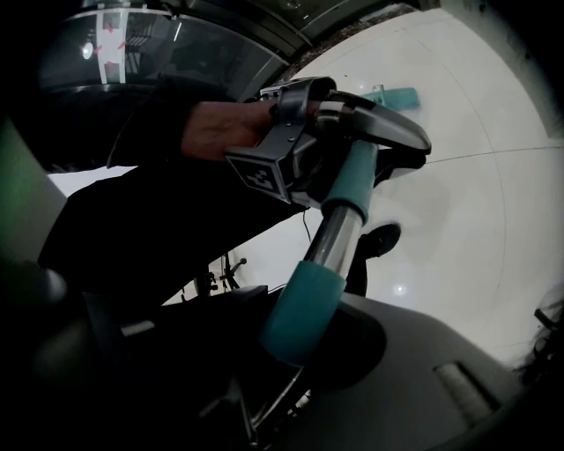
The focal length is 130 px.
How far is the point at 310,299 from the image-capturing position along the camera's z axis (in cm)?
6.2

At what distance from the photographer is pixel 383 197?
44.0 cm

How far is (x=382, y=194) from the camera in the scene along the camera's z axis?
1.455 feet

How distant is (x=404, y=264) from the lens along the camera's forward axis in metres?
0.391

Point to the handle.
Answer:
(340, 232)

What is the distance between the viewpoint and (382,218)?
450 millimetres
